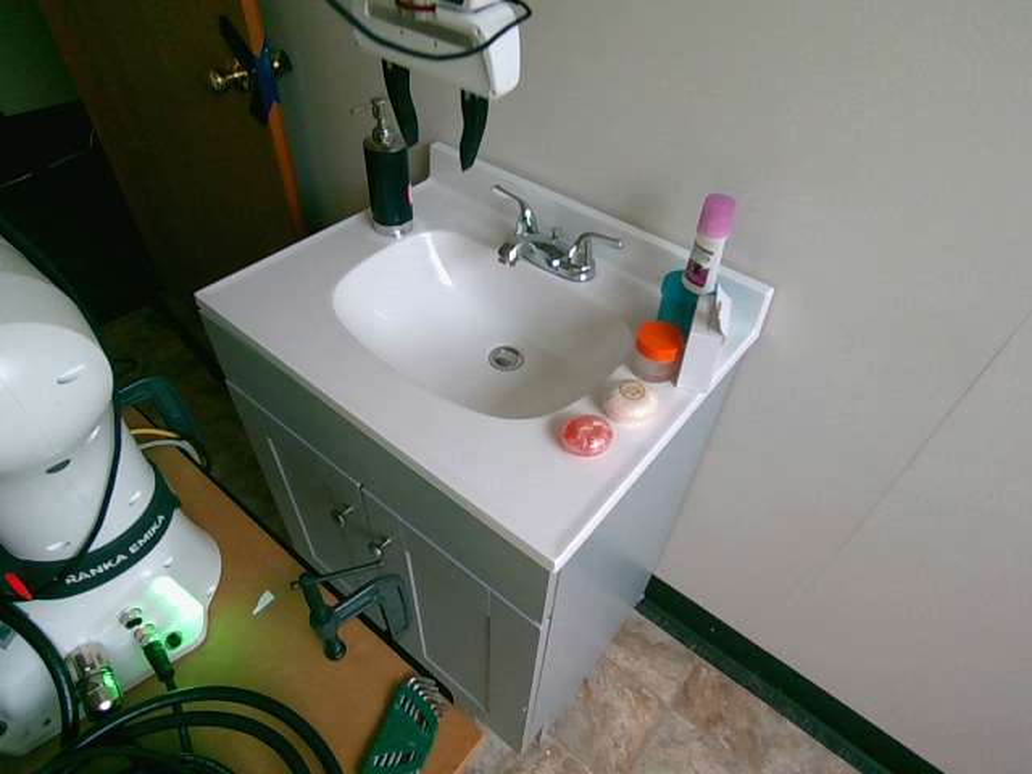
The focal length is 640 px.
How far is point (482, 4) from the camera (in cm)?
62.1
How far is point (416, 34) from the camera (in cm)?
69.3
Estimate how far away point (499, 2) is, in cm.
63.2
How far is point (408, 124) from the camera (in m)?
0.79
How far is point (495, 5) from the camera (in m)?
0.63
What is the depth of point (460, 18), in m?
0.63
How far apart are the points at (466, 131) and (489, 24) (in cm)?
12.8
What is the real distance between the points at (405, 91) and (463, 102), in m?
0.09
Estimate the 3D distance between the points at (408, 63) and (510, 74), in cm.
12.8
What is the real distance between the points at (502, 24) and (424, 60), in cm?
10.1
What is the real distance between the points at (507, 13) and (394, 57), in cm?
15.3
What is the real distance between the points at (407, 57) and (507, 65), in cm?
12.8
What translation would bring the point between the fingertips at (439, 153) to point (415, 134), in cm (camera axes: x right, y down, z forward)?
-3.1, -2.6, 0.5
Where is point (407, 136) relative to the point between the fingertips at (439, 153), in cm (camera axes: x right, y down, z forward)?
-4.0, -2.1, -0.2
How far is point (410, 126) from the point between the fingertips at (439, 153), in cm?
4.7
